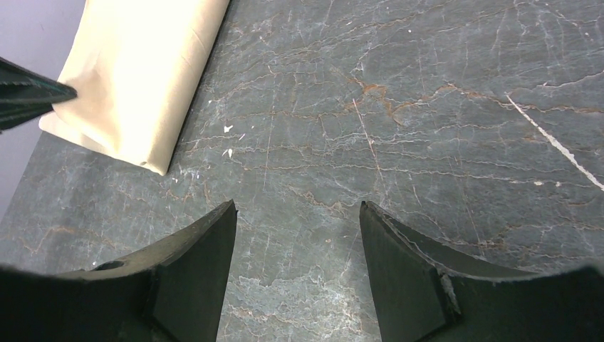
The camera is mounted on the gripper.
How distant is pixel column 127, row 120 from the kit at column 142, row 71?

2.1 inches

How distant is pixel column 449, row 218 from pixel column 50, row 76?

30.5 inches

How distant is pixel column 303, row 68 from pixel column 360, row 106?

2.6 inches

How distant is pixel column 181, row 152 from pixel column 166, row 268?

10.0 inches

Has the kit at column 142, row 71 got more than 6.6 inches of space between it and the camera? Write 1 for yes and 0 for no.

1

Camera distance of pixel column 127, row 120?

12.6 inches

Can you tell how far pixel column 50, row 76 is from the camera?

24.4 inches

